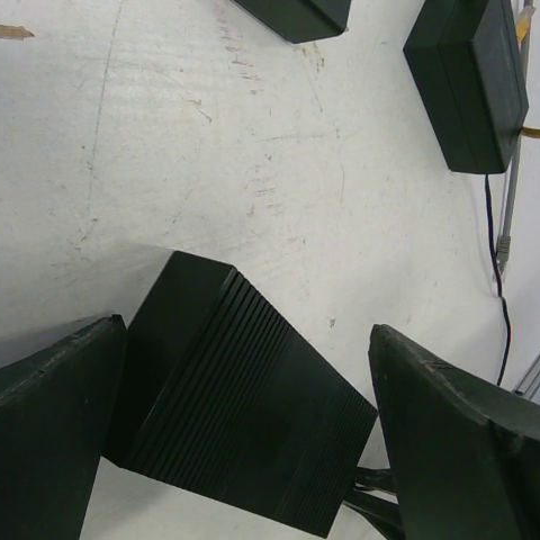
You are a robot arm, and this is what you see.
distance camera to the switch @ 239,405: 6.3 in
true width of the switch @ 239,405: 2.6 in
